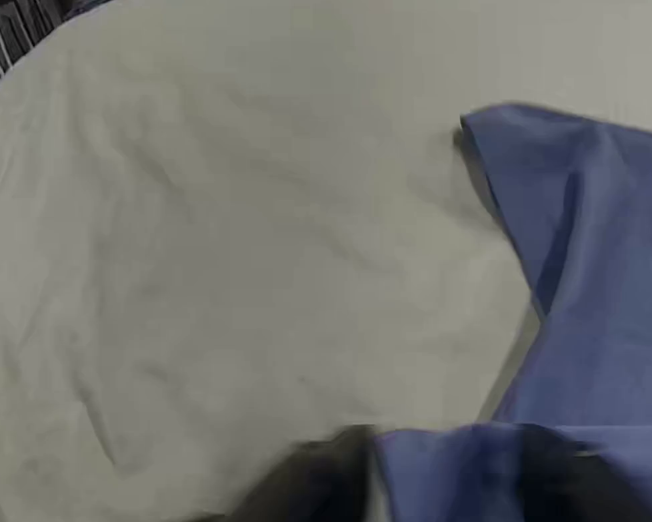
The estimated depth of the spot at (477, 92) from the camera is 230 mm.
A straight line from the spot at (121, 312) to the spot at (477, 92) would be 255 mm long.
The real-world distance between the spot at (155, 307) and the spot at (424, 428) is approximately 135 mm.
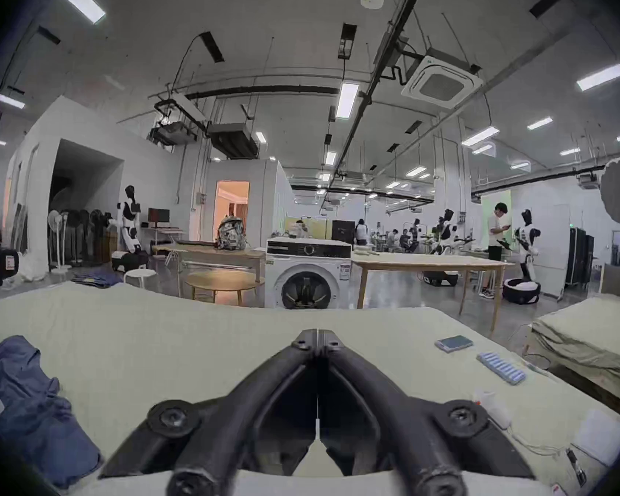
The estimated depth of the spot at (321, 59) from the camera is 3186 mm.
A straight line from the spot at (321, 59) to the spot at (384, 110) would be 3401 mm long.
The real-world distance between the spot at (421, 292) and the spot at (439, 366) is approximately 3413 mm.
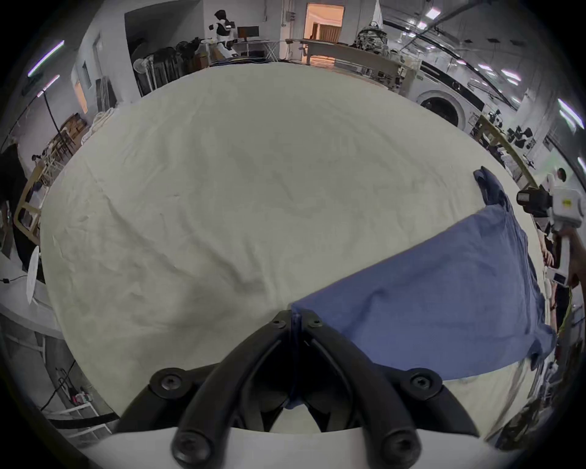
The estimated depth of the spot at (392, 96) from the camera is 457 mm.
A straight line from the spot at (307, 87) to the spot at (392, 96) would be 399 mm long.
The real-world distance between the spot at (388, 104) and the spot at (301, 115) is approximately 352 mm.
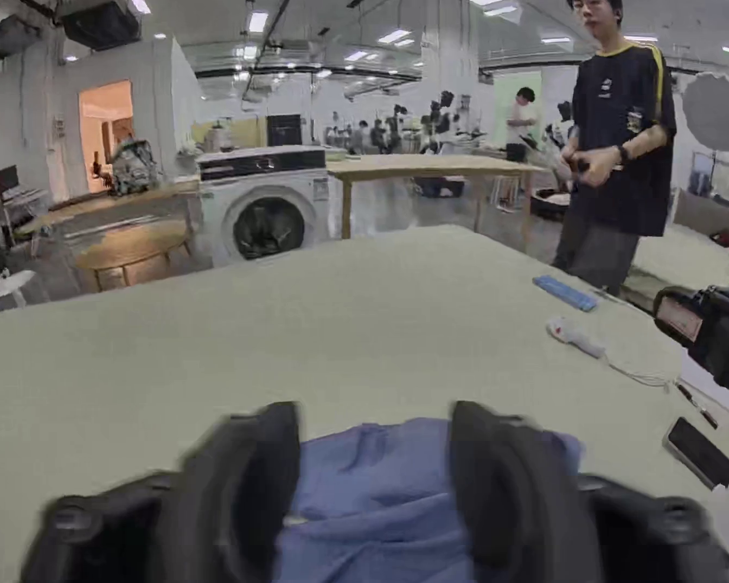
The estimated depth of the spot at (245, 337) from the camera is 575 mm.
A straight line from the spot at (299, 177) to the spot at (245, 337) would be 960 mm long.
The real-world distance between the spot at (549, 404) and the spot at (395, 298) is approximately 403 mm.
